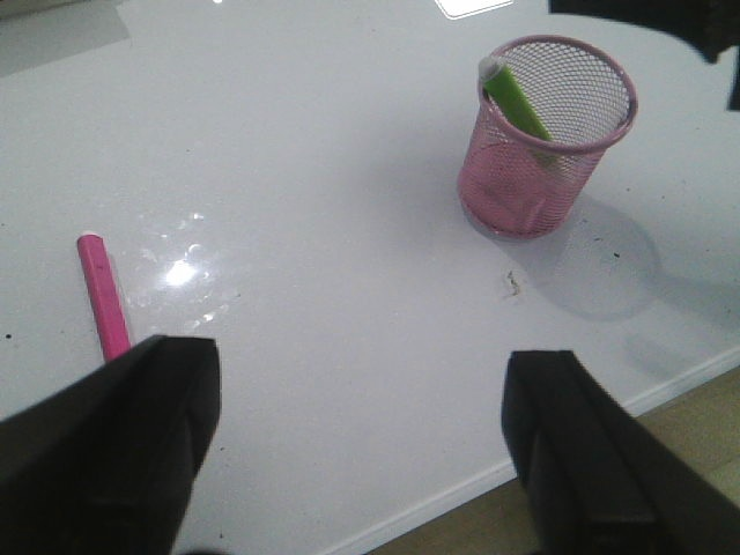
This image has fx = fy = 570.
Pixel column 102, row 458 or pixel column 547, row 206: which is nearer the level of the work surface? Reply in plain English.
Pixel column 547, row 206 is lower.
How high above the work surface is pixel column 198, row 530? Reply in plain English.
It's 0 mm up.
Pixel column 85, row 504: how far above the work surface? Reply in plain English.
Its height is 251 mm.
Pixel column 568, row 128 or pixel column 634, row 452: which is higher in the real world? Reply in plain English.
Pixel column 634, row 452 is higher.
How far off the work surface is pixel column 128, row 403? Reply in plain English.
Its height is 240 mm.
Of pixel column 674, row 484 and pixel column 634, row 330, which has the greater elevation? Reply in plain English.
Pixel column 674, row 484 is higher.
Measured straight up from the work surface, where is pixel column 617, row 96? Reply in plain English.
Its height is 90 mm.
